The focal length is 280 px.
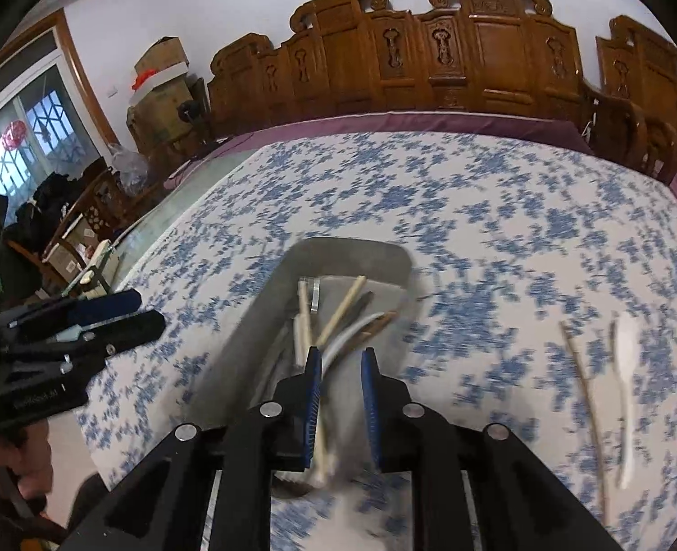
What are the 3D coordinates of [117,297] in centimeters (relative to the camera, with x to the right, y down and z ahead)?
(-15.7, 1.3, 15.1)

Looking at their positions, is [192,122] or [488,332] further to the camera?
[192,122]

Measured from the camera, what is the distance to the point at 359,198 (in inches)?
15.57

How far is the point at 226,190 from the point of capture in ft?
1.896

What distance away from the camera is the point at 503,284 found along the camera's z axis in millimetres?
234

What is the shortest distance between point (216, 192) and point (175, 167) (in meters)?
1.259

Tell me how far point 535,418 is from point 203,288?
403 mm

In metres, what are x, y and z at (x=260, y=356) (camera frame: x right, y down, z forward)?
(-0.073, 0.074, 0.242)

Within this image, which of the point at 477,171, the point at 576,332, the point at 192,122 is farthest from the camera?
the point at 192,122

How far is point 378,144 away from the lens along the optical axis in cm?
52.5

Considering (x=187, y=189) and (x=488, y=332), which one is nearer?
(x=488, y=332)

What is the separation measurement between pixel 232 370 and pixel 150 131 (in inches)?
77.76

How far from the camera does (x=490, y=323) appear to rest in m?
0.212

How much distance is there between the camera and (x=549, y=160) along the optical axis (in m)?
0.360

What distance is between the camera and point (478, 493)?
0.048 metres

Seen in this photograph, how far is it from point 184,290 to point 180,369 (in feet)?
0.453

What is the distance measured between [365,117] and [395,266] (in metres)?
1.060

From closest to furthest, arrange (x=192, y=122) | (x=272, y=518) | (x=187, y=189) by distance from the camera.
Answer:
1. (x=272, y=518)
2. (x=187, y=189)
3. (x=192, y=122)

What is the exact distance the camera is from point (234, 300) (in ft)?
1.048

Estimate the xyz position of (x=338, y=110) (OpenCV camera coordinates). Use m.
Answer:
(0.001, -0.807, 1.188)

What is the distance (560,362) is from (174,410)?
371mm

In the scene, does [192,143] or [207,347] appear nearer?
[207,347]

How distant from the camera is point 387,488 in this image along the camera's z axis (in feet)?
0.488
